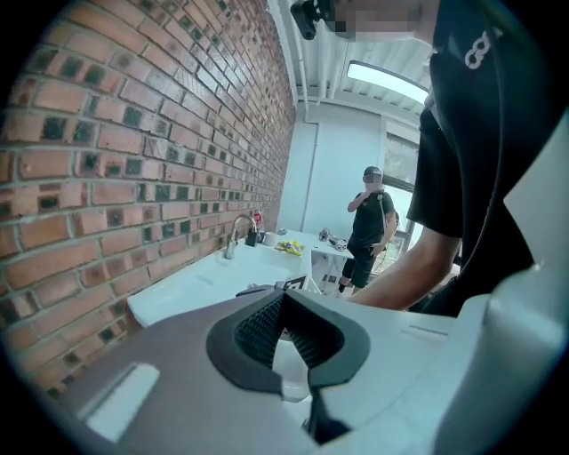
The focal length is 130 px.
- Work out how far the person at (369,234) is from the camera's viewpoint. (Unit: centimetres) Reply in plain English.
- From the lens, the person at (369,234) is about 128 cm away.
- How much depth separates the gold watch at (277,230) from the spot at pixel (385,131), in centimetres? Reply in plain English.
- There isn't a gold watch in this view.
